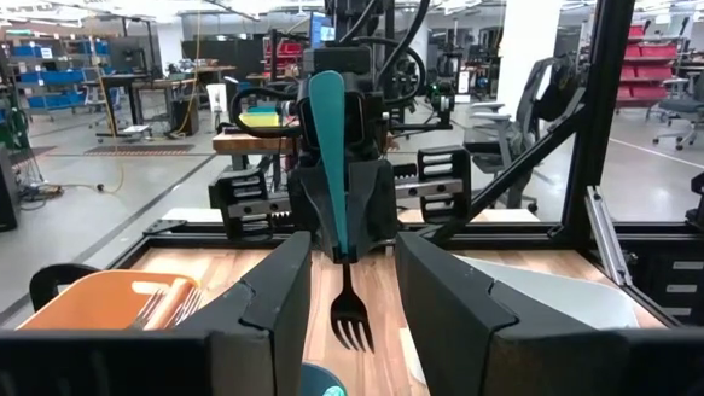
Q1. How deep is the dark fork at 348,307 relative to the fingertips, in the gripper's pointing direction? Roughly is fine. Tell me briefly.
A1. 10 centimeters or so.

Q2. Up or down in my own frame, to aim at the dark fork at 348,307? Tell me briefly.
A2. Needs to go down.

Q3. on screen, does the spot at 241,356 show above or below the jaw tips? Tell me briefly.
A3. In the image, the spot at 241,356 is below the jaw tips.

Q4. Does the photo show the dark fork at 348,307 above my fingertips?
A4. No.

